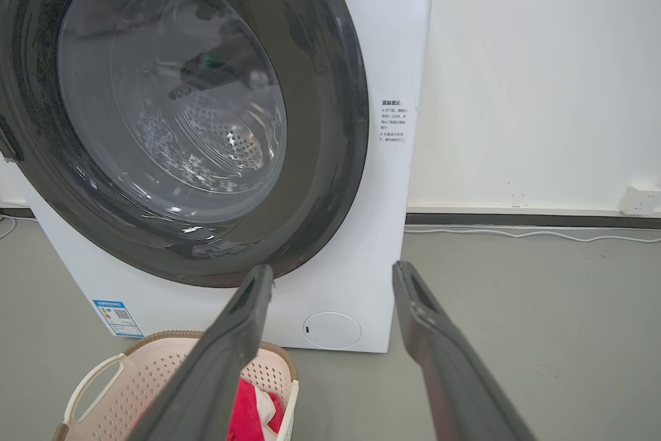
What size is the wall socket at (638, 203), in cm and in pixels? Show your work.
Physical span ≈ 10.4 cm
Endpoints: (633, 214), (648, 184)
Span in the image = √((648 - 633)² + (214 - 184)²) = 34 px
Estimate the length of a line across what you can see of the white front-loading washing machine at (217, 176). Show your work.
Physical span ≈ 54.3 cm
Endpoints: (25, 176), (408, 176)
Span in the image = 408 - 25 = 383 px
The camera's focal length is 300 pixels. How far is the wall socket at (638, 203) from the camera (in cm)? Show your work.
Depth = focal length × physical span / span in the image = 300 × 10.4 / 34 = 91.8 cm
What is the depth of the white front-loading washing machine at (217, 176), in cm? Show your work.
Depth = focal length × physical span / span in the image = 300 × 54.3 / 383 = 42.5 cm
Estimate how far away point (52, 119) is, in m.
0.385
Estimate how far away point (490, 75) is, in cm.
80.5
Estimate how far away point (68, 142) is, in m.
0.406
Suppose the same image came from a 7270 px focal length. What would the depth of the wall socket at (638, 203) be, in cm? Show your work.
Depth = focal length × physical span / span in the image = 7270 × 10.4 / 34 = 2223.8 cm
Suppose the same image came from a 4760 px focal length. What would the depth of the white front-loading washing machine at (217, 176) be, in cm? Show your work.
Depth = focal length × physical span / span in the image = 4760 × 54.3 / 383 = 674.9 cm
